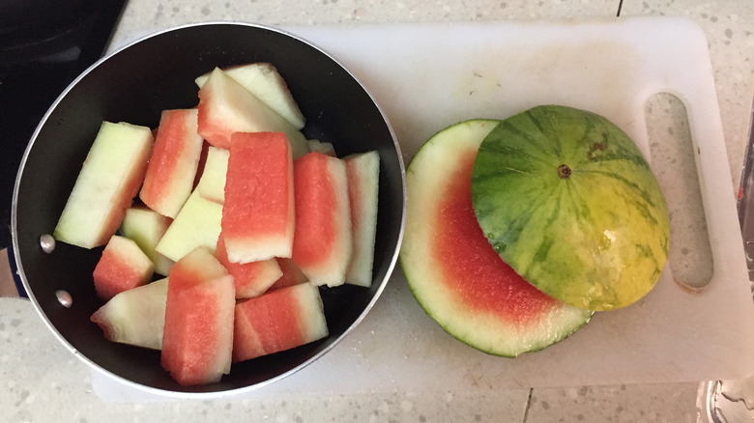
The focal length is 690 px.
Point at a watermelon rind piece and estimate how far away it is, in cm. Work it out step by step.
Location: (434, 268)
Endpoints: (417, 153), (515, 355)
Span in pixels = √((515 − 417)² + (355 − 153)²) = 225 px
Actual span ≈ 13.4 cm
Depth = focal length × actual span / span in pixels = 690 × 13.4 / 225 = 41.1 cm
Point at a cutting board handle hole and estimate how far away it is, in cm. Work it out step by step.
Location: (680, 189)
Endpoints: (662, 93), (697, 290)
Span in pixels = √((697 − 662)² + (290 − 93)²) = 200 px
Actual span ≈ 13.7 cm
Depth = focal length × actual span / span in pixels = 690 × 13.7 / 200 = 47.3 cm
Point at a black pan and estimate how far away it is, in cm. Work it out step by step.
Location: (142, 104)
Endpoints: (20, 269), (368, 96)
Span in pixels = √((368 − 20)² + (269 − 96)²) = 389 px
Actual span ≈ 23.2 cm
Depth = focal length × actual span / span in pixels = 690 × 23.2 / 389 = 41.2 cm
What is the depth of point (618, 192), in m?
0.374
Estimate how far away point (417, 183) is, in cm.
42.4
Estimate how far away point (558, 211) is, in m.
0.369
